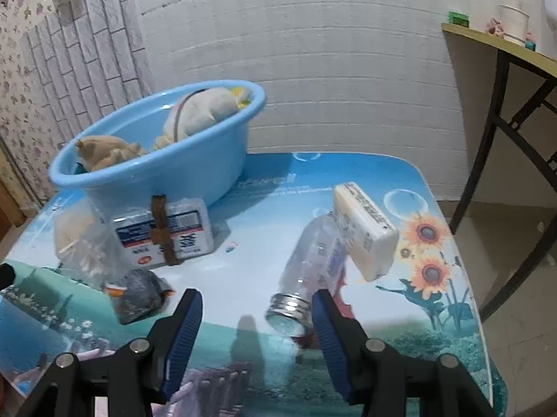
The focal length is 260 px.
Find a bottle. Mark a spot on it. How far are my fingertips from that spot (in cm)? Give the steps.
Where the fingertips would meet: at (259, 298), depth ≈ 12.9 cm
Bottle: at (314, 268), depth ≈ 16.3 cm
Ahead = object depth − fingertip depth = 16.3 − 12.9 = 3.4 cm
Right of the fingertips ≈ 3.5 cm
Down from the fingertips ≈ -0.9 cm
Straight-line distance = √(ahead² + right² + down²) = √(3.4² + 3.5² + (-0.9)²) = 5.0 cm
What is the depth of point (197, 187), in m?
0.23
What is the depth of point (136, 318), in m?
0.18
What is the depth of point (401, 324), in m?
0.15
